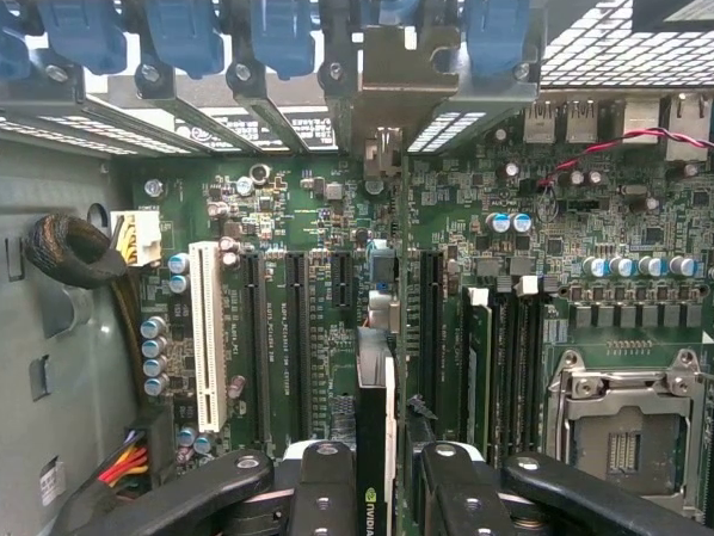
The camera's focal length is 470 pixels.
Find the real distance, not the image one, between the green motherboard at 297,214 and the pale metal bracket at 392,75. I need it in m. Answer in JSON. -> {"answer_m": 0.122}
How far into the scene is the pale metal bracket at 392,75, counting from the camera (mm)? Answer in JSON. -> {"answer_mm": 98}
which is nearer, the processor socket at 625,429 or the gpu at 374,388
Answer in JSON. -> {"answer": "gpu"}
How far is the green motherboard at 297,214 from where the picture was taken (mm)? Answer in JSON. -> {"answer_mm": 215}
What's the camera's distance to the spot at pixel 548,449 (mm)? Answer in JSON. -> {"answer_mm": 225}
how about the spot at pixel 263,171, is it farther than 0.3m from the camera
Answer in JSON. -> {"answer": false}
